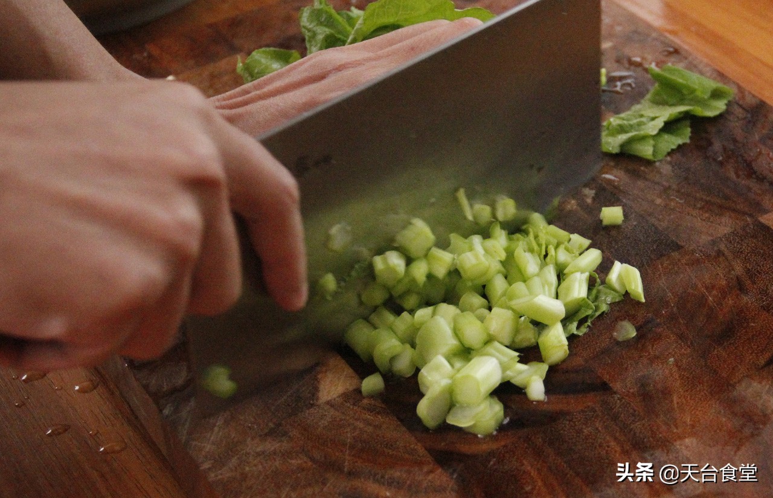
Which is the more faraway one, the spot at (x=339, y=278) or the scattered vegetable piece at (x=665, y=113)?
the scattered vegetable piece at (x=665, y=113)
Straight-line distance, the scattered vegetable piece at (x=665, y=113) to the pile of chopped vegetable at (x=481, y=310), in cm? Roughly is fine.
17 cm
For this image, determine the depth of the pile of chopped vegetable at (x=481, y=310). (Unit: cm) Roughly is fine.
54 cm
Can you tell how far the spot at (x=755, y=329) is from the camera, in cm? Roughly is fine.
53 cm
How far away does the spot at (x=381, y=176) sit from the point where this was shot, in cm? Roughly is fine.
52 cm
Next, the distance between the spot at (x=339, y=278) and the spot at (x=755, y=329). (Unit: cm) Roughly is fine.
18 cm
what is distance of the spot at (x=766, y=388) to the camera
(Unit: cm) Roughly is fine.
50 cm
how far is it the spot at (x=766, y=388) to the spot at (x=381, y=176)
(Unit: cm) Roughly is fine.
18 cm
